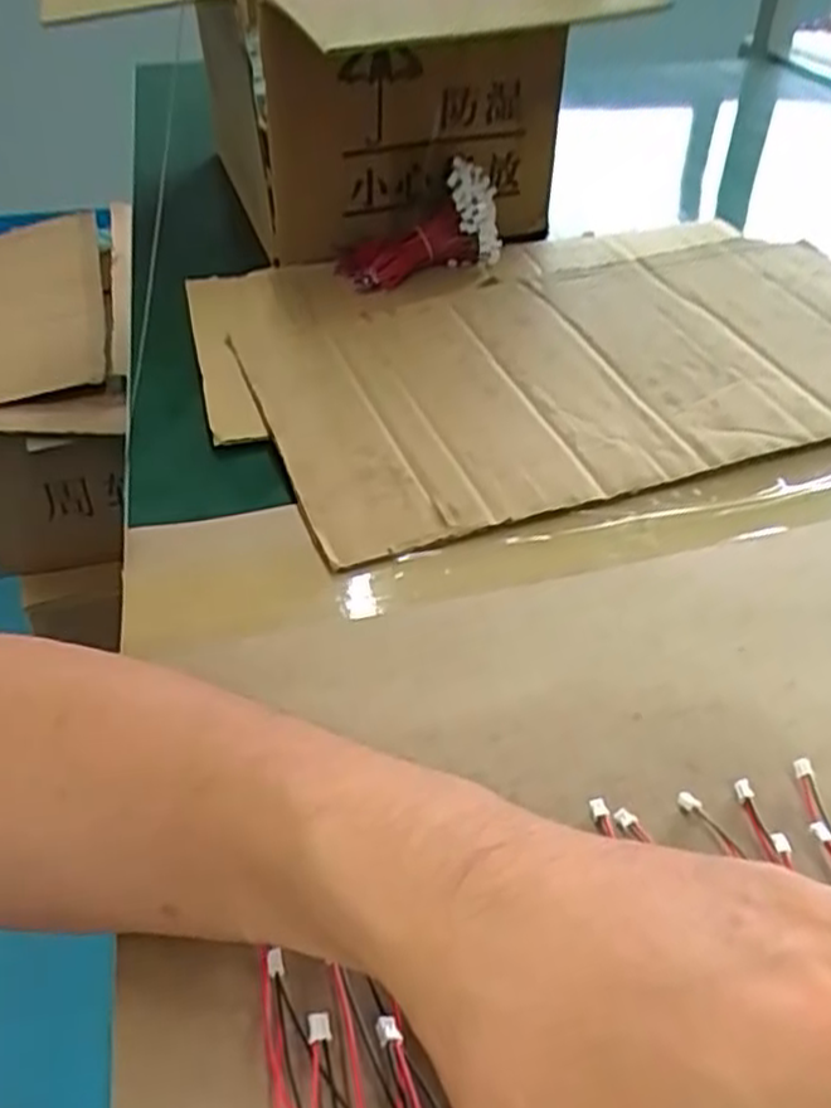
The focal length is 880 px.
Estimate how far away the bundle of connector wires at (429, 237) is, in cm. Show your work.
Endpoints: (357, 288), (488, 174)
True size ≈ 12.1 cm
Size in pixels = √((488 - 357)² + (288 - 174)²) = 174 px
Depth = focal length × true size / size in pixels = 880 × 12.1 / 174 = 61.2 cm
